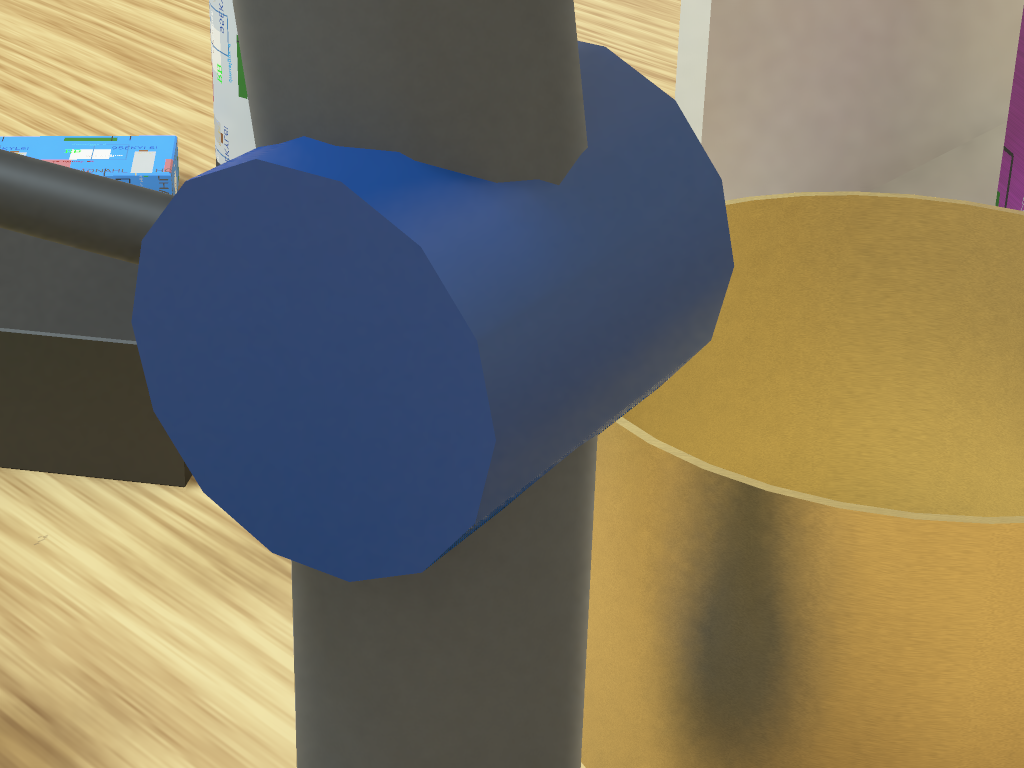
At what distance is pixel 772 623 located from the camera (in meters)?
0.516

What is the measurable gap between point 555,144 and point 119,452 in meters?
0.360

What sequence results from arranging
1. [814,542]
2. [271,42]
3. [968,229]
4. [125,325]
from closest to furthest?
[271,42] < [814,542] < [968,229] < [125,325]

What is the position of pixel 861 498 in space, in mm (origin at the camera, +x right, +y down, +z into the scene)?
(117, 38, 710)

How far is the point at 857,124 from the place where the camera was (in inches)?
35.66

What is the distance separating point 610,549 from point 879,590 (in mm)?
76

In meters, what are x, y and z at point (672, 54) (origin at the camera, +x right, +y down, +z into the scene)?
(0.086, -0.176, 1.135)

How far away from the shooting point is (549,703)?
0.445 metres

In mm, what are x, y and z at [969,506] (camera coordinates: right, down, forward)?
(151, 40, 699)

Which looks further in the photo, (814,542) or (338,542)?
(814,542)

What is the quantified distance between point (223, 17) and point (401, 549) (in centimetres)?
48.5

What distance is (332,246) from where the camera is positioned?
1.224 ft

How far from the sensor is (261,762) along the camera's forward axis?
58.8 cm

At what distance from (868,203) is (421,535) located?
0.315 meters

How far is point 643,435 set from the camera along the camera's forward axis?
52.2 cm

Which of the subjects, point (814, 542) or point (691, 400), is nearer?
point (814, 542)

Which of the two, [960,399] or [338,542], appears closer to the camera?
[338,542]

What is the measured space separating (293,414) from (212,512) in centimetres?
31.9

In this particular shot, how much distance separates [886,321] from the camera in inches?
26.82

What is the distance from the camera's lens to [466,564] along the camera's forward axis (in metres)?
0.416

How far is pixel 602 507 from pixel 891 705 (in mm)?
88

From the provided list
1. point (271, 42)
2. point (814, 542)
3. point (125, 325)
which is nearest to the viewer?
point (271, 42)

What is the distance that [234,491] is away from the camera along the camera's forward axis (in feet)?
1.351
